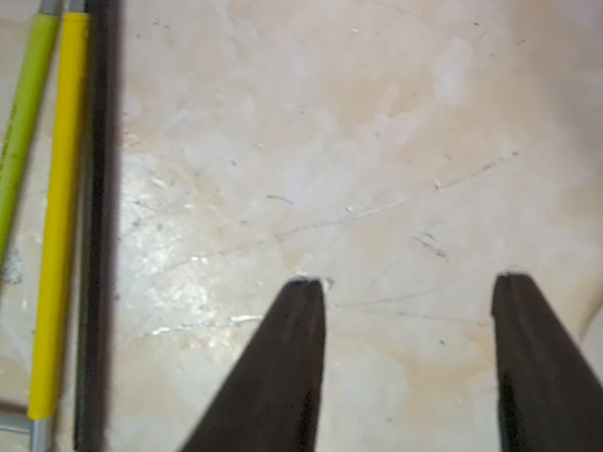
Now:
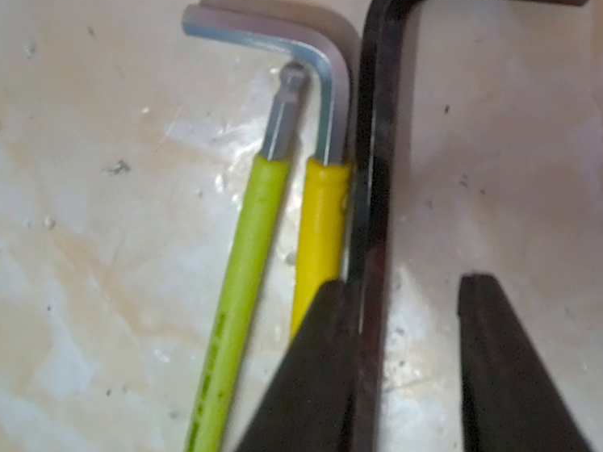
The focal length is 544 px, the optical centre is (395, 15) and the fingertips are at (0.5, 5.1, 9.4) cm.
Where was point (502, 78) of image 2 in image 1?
out of view
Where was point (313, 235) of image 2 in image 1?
[70, 55]
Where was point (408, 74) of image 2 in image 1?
out of view
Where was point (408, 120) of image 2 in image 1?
out of view
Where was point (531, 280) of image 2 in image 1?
[196, 73]
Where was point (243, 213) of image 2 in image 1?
[28, 45]
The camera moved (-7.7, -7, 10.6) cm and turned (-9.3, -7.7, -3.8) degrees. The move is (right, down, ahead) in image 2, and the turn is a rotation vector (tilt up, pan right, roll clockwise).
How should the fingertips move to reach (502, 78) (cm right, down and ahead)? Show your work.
In image 1: out of view, so can't triangulate
Depth ~ 11.0 cm
Right of the camera = (x - centre x) * depth / focal length = (502 - 395) * 11.0 / 544 = 2.2 cm
Down from the camera = (y - centre y) * depth / focal length = (78 - 15) * 11.0 / 544 = 1.3 cm
Offset = (right, down, depth) - fingertips = (2.2, 1.3, 11.0) - (0.5, 5.1, 9.4) = (1.7, -3.8, 1.6) cm
Is that point where the fingertips would close? no
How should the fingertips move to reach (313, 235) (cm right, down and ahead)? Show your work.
In image 1: (70, 55)
Lens distortion: small
Without the rotation = (70, 55) rotated by (9.3, 7.7, 3.8) degrees = (162, -51)
Parallax in y = -51 - 235 = -286 px
Pixels from centre = -51 - 15 = -66 px
Depth = (focal length * move down - pixels from centre * move ahead) / parallax = (544 * (-7) - (-66) * 10.6) / (-286) = (-3808 - (-699.6)) / (-286) = -3108.4 / (-286) = 10.9 cm
Right of the camera ~ -1.7 cm
Down from the camera ~ 4.1 cm
Offset = (right, down, depth) - fingertips = (-1.7, 4.1, 10.9) - (0.5, 5.1, 9.4) = (-2.2, -1.0, 1.5) cm
Is that point where the fingertips would close? no
